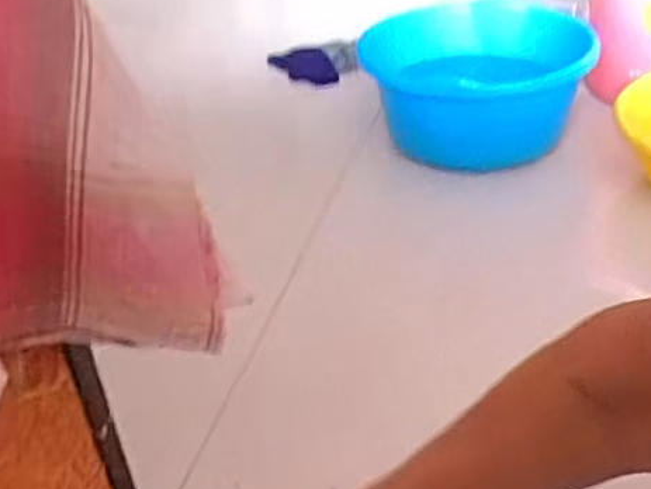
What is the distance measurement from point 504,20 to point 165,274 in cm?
113.4

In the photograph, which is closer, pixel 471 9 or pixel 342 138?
pixel 471 9

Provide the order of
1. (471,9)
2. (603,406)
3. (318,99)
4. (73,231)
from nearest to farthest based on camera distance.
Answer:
(73,231), (603,406), (471,9), (318,99)

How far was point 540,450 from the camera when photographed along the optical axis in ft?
1.470

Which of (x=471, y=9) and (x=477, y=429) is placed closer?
(x=477, y=429)

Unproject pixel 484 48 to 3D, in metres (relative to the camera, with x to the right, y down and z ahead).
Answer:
(0.269, -0.334, 1.370)

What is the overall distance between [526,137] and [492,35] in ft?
0.944

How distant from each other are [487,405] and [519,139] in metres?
0.748

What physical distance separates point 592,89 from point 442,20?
26.9 cm

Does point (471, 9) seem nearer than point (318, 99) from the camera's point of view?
Yes

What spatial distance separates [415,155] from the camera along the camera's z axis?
1173 millimetres

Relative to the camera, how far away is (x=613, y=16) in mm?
1189

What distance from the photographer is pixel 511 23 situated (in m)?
1.367

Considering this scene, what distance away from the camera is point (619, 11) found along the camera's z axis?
119.0 centimetres

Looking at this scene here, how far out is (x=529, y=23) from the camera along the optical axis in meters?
1.373

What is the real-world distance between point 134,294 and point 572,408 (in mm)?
226

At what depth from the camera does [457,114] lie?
1111 mm

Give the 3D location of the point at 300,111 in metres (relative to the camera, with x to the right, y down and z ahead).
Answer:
(-0.046, -0.245, 1.523)

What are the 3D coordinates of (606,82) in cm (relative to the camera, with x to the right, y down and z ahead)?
(43.6, -25.2, 123.6)

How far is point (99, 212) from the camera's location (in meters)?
0.351

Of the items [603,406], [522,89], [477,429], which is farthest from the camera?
[522,89]

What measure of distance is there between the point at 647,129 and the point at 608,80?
11.4 centimetres

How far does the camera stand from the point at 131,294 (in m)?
0.371
